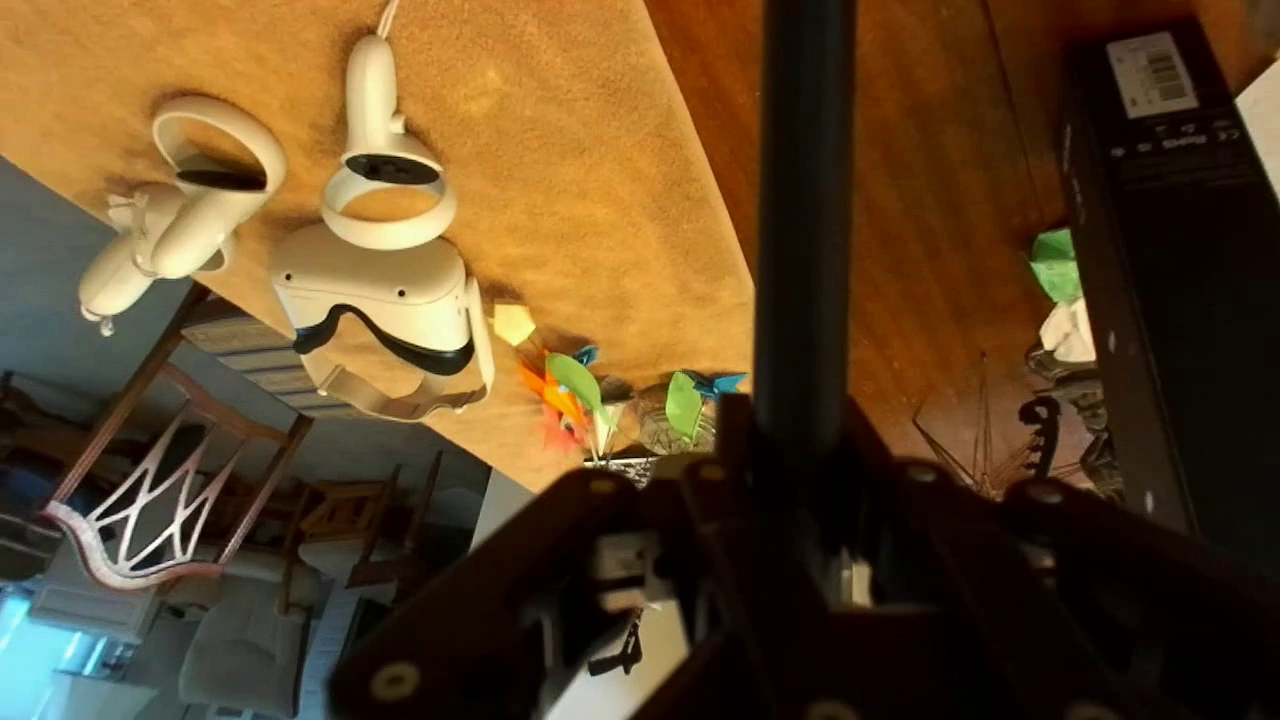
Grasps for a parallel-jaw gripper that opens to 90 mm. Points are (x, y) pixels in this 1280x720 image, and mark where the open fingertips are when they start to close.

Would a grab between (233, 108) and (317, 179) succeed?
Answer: No

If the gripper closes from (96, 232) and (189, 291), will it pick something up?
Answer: No

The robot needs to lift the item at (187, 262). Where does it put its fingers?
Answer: [[128, 215], [235, 267]]

